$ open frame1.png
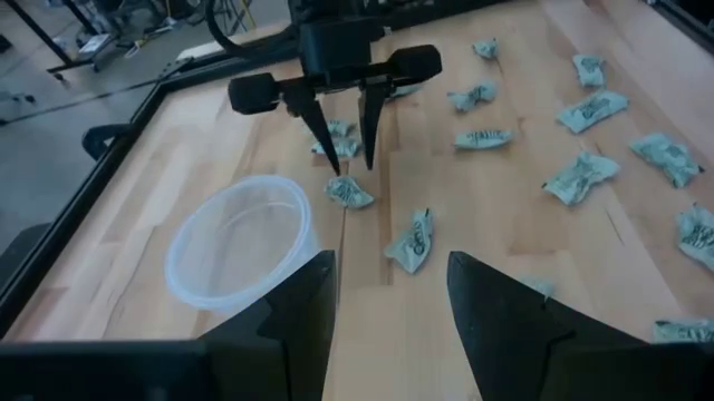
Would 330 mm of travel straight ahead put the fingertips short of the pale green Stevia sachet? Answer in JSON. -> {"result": false}
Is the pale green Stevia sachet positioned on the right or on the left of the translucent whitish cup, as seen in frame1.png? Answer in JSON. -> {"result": "right"}
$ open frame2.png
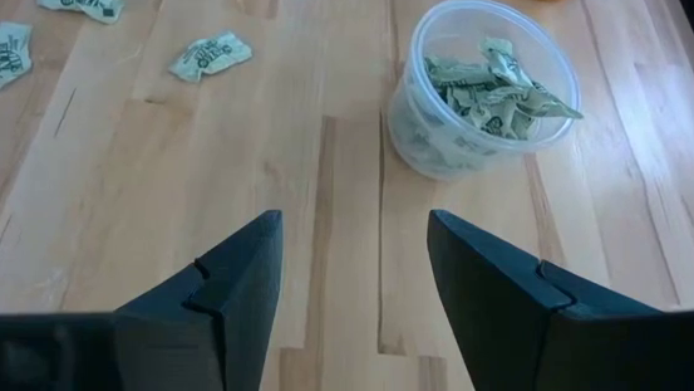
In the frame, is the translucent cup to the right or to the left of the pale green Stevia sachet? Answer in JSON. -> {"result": "right"}
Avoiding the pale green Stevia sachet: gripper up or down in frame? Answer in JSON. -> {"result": "down"}
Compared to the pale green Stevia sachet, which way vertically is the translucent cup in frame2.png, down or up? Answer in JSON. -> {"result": "down"}
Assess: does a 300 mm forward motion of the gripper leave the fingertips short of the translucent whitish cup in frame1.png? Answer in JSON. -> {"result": false}
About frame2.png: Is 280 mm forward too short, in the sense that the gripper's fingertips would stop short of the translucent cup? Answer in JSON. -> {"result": false}
